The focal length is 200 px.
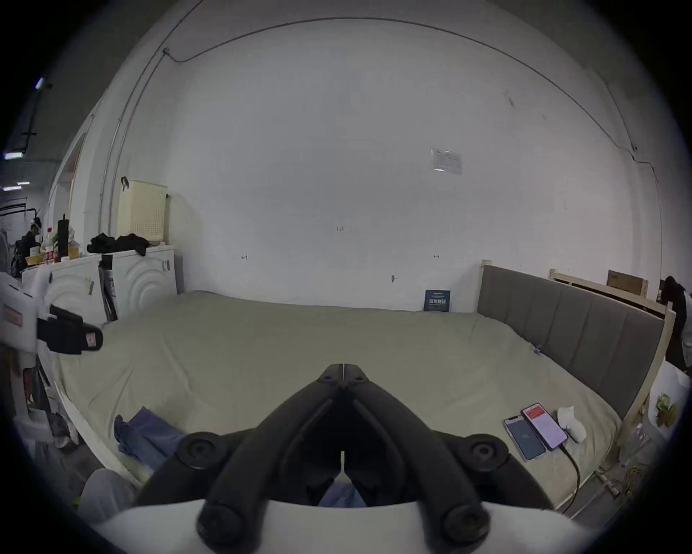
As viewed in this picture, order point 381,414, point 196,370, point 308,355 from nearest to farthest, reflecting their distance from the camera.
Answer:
point 381,414 → point 196,370 → point 308,355

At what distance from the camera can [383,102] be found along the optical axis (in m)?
1.062

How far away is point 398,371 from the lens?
1.894 ft

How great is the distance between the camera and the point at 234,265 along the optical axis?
1300 mm

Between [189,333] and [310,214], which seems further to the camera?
[310,214]

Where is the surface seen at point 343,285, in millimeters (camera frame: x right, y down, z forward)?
(-16, 50, 1279)

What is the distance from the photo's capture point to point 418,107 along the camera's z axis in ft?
3.451

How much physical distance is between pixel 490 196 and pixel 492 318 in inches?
32.88

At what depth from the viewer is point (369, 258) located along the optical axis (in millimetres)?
1244

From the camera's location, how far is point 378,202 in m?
1.188

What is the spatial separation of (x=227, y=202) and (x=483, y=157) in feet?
6.066

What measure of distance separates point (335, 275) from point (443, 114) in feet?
4.562

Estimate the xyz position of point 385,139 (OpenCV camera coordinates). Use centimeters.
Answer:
(25.3, -88.9, 111.6)

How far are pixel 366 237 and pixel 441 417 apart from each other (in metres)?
1.027

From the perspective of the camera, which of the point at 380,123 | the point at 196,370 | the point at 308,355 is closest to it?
the point at 196,370

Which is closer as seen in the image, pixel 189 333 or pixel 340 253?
pixel 189 333

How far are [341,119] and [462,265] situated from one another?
4.144ft

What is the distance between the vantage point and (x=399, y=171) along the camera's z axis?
1.149 metres

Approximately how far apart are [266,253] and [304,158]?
2.189 ft

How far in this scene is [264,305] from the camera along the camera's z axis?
112.8cm

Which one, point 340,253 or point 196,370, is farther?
point 340,253

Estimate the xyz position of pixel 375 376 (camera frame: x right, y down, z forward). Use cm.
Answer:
(8.7, 29.0, 55.4)

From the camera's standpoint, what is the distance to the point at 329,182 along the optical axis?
3.883ft
